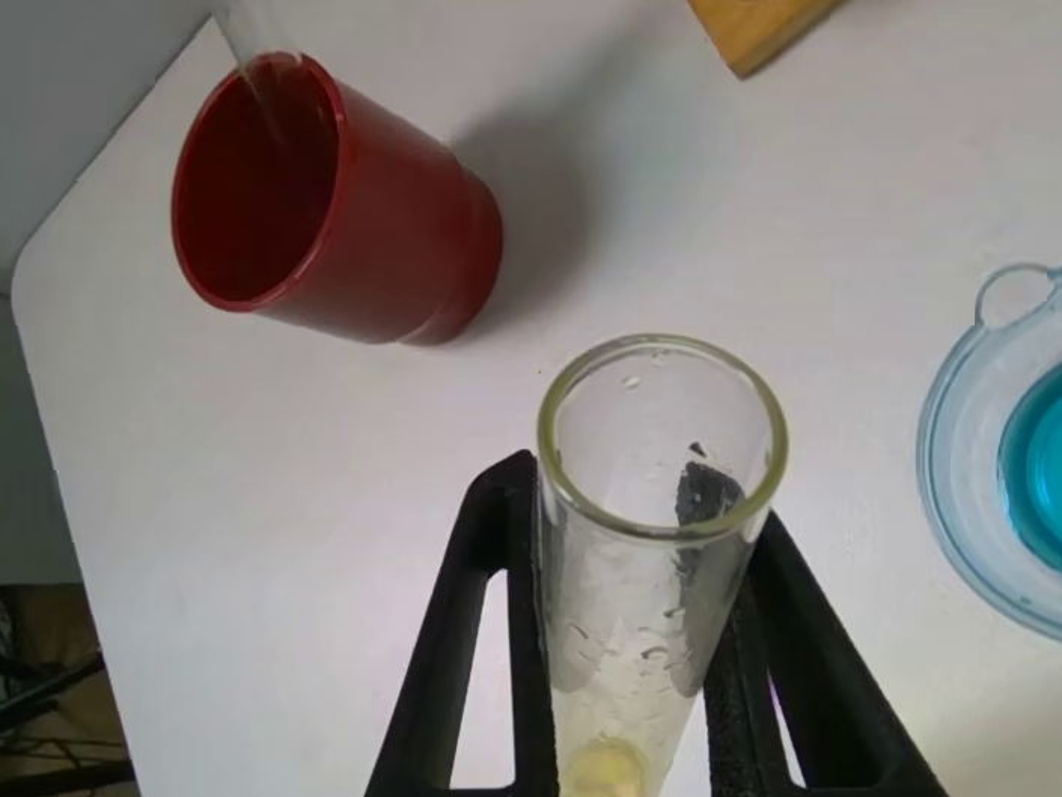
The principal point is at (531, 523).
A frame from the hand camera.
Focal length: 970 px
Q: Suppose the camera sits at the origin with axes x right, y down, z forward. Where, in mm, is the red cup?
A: (-57, -89, 284)
